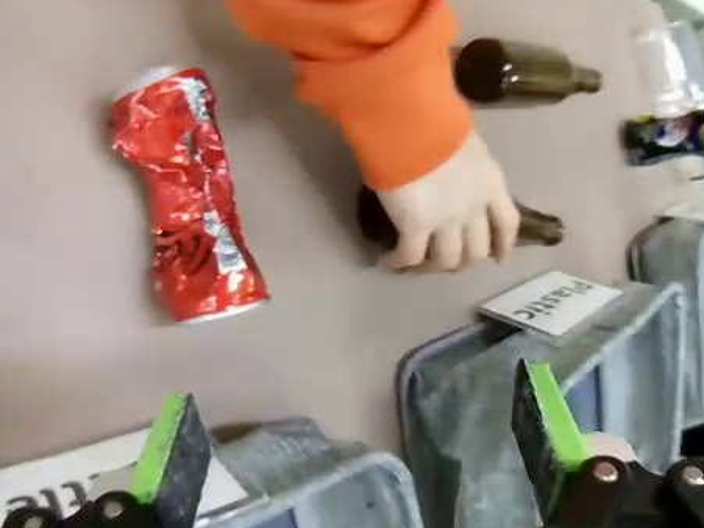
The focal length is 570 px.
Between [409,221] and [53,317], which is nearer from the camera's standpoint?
[53,317]

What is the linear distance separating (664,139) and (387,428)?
0.464 m

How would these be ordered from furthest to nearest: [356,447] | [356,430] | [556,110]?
[556,110], [356,430], [356,447]

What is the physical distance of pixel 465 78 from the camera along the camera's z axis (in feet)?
1.425

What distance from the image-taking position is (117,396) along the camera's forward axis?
0.275 metres

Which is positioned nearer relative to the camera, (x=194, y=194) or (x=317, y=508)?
(x=194, y=194)

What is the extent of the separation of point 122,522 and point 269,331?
0.245m

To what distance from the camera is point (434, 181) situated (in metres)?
0.315

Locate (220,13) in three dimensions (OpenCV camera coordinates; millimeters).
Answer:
(-83, -158, 327)

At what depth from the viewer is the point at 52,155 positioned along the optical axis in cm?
26.3

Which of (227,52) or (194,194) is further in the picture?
(227,52)

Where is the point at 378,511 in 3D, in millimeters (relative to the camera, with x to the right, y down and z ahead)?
(16, 144, 308)

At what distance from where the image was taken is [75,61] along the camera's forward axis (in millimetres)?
272

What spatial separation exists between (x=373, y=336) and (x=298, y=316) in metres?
0.060

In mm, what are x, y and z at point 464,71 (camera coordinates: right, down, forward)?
(91, -155, 432)

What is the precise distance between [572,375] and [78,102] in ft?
1.061

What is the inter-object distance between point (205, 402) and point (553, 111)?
43.8 centimetres

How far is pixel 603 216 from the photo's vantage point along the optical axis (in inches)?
22.83

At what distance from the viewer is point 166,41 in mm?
305

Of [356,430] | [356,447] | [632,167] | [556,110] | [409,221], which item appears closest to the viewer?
[356,447]

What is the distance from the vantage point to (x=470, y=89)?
1.430 feet

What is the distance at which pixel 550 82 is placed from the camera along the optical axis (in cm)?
46.0

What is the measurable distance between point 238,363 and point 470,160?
0.589 ft
